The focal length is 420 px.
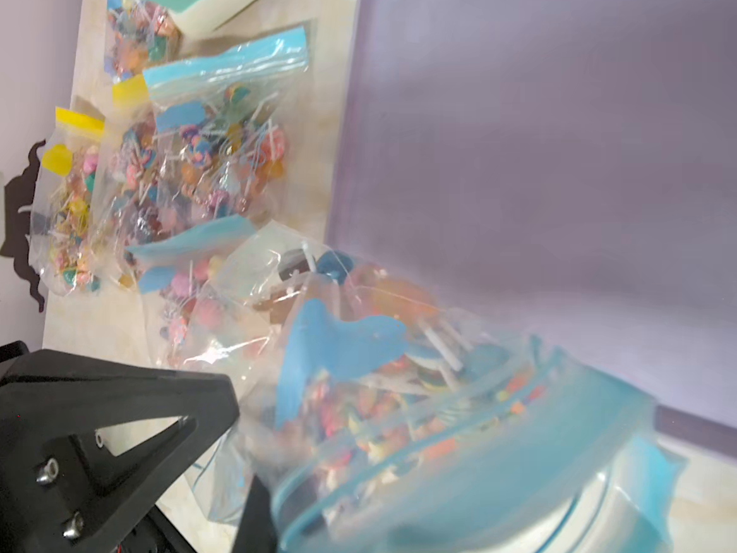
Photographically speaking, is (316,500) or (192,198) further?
(192,198)

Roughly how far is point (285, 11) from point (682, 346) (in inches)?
12.50

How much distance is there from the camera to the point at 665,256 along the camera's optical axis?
0.213 metres

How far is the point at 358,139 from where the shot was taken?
0.948 ft

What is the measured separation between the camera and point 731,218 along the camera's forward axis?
0.202 meters

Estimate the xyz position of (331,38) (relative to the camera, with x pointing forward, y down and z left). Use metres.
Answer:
(0.302, -0.163, 0.029)

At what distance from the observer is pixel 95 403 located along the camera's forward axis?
13.1 centimetres

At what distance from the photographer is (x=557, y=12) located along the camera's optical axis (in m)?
0.230

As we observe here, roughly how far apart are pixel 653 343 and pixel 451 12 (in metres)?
0.191

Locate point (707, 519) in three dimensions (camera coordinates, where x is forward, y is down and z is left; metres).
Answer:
(0.212, 0.091, -0.134)

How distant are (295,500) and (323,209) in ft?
0.794

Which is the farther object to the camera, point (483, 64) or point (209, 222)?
point (209, 222)

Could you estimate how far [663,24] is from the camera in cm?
21.1

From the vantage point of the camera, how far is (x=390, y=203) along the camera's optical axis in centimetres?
27.8

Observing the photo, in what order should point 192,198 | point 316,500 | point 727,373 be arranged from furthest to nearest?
point 192,198, point 727,373, point 316,500

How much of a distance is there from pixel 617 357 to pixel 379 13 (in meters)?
0.229

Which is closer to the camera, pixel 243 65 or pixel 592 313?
pixel 592 313

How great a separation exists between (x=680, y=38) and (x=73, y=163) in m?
0.555

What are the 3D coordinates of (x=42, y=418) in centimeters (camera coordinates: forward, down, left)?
(12.0, 4.2, 10.3)

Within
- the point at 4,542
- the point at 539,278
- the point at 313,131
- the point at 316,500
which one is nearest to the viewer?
the point at 316,500

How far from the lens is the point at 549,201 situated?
0.234 meters

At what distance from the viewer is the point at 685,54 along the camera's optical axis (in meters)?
0.208

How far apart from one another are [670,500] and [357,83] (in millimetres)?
261
